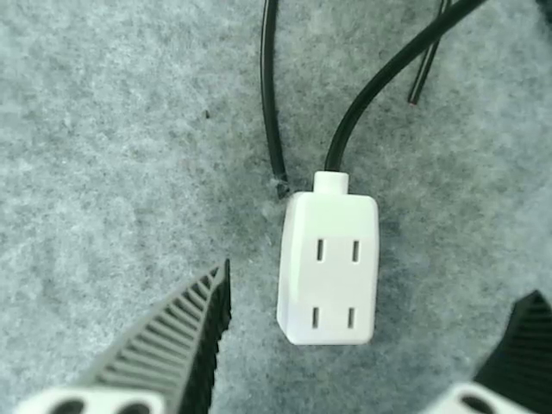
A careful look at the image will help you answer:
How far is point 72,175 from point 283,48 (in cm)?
8.4

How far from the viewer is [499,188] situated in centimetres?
14.5

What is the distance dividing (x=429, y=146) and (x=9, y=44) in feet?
0.48

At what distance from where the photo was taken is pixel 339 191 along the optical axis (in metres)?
0.13

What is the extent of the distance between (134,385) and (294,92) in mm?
100

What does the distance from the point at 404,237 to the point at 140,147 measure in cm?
10.0

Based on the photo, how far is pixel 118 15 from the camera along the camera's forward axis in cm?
12.7

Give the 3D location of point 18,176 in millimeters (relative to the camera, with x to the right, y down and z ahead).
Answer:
(-87, -10, 133)

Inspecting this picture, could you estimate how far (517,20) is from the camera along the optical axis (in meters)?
0.14

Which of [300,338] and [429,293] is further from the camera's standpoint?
[429,293]

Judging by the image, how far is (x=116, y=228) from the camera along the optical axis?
13.8 cm

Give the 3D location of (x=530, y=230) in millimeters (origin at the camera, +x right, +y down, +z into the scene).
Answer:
(97, 9, 149)

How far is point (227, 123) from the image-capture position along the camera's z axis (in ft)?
0.44

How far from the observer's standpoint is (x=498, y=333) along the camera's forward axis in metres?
0.15

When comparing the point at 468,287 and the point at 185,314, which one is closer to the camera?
the point at 185,314

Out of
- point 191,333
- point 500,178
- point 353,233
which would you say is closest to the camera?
point 191,333

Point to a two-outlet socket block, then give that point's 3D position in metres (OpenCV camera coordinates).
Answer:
(329, 267), at (0.017, 0.019, 0.122)

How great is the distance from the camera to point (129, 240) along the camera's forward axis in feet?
0.46
